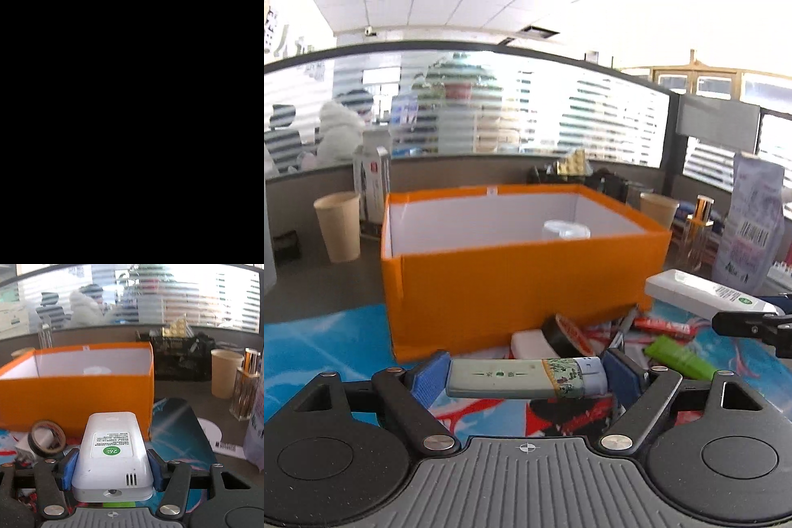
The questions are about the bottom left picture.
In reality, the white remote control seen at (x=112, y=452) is four centimetres wide.
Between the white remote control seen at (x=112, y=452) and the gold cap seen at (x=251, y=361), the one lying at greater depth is the gold cap.
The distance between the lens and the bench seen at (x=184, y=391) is forty-two centimetres.
